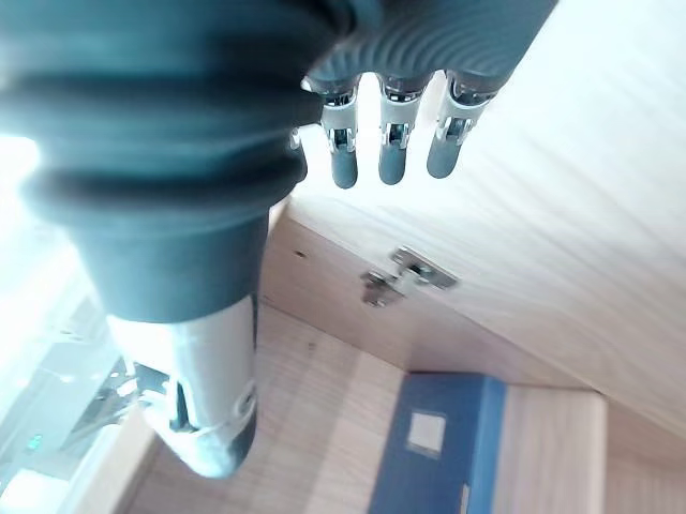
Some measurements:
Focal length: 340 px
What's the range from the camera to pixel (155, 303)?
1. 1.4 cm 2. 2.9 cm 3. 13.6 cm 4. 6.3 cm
4
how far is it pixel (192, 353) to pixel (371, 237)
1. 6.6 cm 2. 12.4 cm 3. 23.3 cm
3
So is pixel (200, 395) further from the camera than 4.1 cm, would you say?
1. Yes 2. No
1
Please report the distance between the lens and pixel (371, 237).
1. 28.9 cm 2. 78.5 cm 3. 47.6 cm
1
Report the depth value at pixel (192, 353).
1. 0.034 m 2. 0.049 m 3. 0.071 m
3
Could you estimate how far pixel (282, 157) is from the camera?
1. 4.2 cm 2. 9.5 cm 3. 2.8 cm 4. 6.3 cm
4
